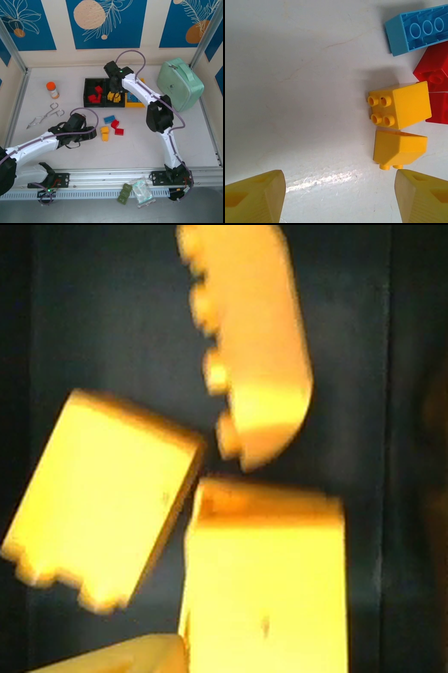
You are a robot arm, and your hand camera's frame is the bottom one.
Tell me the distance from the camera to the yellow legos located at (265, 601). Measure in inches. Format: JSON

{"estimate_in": 5.4}

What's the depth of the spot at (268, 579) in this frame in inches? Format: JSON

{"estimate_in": 5.4}

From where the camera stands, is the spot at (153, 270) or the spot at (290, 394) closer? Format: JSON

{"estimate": "spot at (290, 394)"}

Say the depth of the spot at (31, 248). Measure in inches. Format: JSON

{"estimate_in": 7.5}

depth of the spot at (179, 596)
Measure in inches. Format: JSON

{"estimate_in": 7.6}

